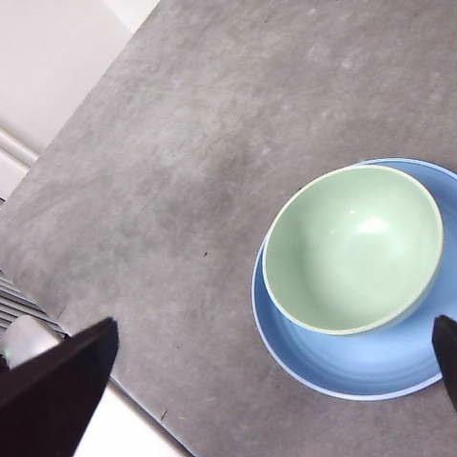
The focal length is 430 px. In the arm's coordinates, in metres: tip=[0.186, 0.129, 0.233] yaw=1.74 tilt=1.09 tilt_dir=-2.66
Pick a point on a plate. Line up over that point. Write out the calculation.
Plate: pixel (385, 364)
Spot straight below the gripper: (444, 450)
Error right in the picture ≈ -0.028 m
Error up in the picture ≈ 0.057 m
Picture right, in the arm's axes = (cos(yaw), sin(yaw)) = (cos(1.74), sin(1.74)) = (-0.168, 0.986)
Picture up, in the arm's axes = (-sin(yaw), cos(yaw)) = (-0.986, -0.168)
Move = error right × picture right + error up × picture up = -0.028 × (-0.168, 0.986) + 0.057 × (-0.986, -0.168) = (-0.051, -0.037) m
New position = tip + move = (0.186, 0.129) + (-0.051, -0.037) = (0.135, 0.092) m
Length of the move = √((-0.051)² + (-0.037)²) = 0.063 m
Lined up before the move (within 0.02 m)? 0.063 ≥ 0.02, so no
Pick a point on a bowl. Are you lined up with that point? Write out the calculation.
Bowl: pixel (353, 248)
Spot straight below the gripper: (444, 450)
Error right in the picture ≈ -0.038 m
Error up in the picture ≈ 0.157 m
Picture right, in the arm's axes = (cos(yaw), sin(yaw)) = (cos(1.74), sin(1.74)) = (-0.168, 0.986)
Picture up, in the arm's axes = (-sin(yaw), cos(yaw)) = (-0.986, -0.168)
Move = error right × picture right + error up × picture up = -0.038 × (-0.168, 0.986) + 0.157 × (-0.986, -0.168) = (-0.148, -0.064) m
New position = tip + move = (0.186, 0.129) + (-0.148, -0.064) = (0.038, 0.065) m
Length of the move = √((-0.148)² + (-0.064)²) = 0.161 m
Lined up (within 0.02 m)? 0.161 ≥ 0.02, so no
